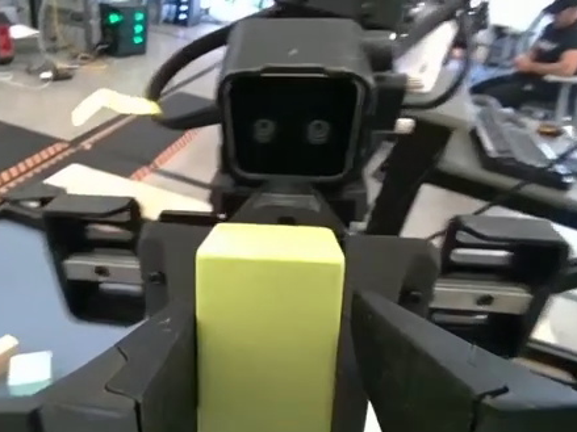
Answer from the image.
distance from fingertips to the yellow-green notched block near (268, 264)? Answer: 0.027 m, roughly.
